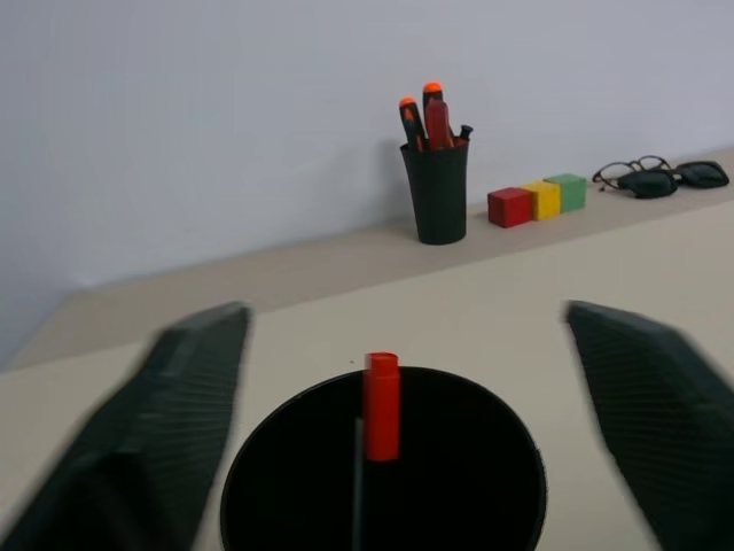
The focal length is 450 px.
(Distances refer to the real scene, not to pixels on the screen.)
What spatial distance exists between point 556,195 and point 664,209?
13.1 cm

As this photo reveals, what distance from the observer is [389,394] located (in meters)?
0.129

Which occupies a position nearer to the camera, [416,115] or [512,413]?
[512,413]

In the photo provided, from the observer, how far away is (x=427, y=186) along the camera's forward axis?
54.4 centimetres

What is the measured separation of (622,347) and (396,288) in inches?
15.34

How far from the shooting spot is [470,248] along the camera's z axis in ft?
1.789

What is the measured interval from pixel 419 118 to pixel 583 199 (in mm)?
260

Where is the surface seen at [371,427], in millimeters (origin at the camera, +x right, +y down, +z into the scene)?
(1, 43, 129)

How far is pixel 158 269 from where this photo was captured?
627 millimetres

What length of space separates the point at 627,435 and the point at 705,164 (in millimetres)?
734

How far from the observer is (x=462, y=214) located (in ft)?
1.866

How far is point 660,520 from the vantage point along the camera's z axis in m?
0.070

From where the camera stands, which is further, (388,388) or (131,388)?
(388,388)

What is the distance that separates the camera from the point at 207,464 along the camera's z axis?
0.246ft

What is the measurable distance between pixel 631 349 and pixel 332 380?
95 mm

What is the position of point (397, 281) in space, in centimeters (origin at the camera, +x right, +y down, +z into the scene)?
(3.3, 0.4, 48.4)

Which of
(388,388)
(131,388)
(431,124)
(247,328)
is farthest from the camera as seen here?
(431,124)

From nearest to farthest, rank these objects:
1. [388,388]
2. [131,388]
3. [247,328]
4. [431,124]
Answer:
[131,388]
[247,328]
[388,388]
[431,124]

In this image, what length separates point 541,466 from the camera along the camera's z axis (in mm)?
120

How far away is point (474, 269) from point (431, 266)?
0.050 metres

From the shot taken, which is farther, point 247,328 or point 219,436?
point 247,328

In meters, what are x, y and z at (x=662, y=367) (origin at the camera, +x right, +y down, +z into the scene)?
(0.046, 0.014, 0.070)

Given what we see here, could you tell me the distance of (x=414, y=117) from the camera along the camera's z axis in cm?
52.8
